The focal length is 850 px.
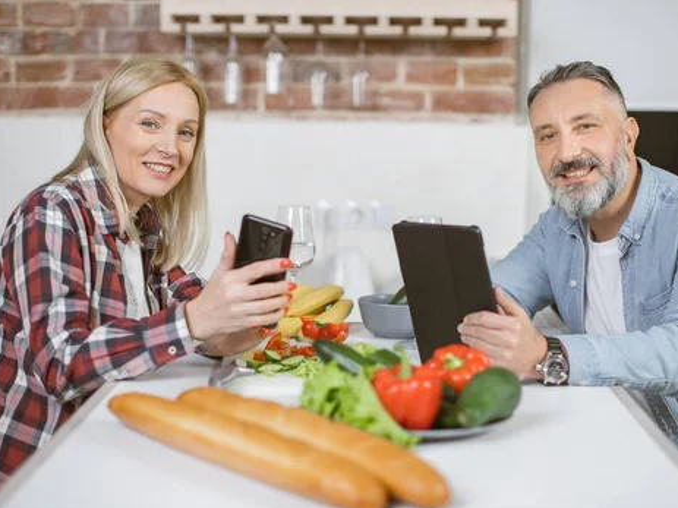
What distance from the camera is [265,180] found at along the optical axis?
2973 millimetres

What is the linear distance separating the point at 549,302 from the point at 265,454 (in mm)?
1322

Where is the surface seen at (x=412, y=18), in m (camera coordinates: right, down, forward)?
(0.25, -0.80, 2.88)

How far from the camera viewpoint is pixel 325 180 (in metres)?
2.97

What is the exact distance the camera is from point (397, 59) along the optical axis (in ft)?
9.95

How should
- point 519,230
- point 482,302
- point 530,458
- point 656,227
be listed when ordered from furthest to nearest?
point 519,230 > point 656,227 > point 482,302 > point 530,458

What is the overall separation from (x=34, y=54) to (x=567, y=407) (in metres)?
2.52

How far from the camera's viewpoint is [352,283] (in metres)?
2.79

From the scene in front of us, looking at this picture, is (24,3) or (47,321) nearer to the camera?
(47,321)

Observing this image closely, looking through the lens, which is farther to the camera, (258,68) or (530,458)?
(258,68)

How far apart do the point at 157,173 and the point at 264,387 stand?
61cm

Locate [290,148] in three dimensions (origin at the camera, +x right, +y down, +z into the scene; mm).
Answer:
(-167, -366, 2957)

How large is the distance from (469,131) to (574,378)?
5.77 ft

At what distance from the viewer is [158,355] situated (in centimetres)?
130

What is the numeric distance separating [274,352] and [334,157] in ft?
5.29

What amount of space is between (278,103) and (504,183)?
0.85m

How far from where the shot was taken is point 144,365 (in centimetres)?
131

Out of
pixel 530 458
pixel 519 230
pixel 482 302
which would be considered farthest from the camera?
pixel 519 230

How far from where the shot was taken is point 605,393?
1.25 m

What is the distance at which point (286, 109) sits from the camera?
3052mm

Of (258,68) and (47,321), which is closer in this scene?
(47,321)

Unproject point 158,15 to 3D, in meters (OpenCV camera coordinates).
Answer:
(-0.64, -0.84, 3.03)

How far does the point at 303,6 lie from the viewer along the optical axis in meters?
2.86
